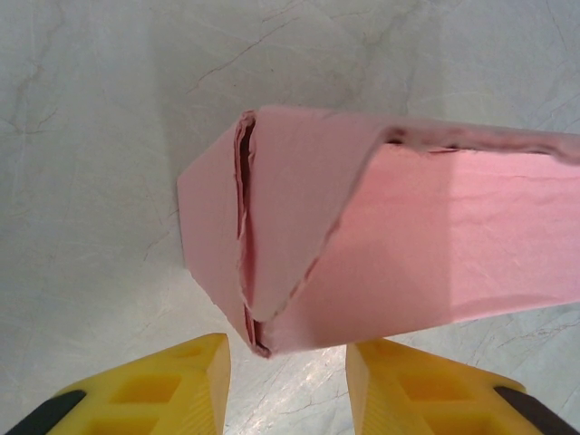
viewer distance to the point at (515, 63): 24.3 cm
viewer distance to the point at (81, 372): 13.8 cm
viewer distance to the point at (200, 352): 7.9 cm
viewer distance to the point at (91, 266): 14.1 cm
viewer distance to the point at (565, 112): 26.0 cm
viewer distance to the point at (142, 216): 15.0 cm
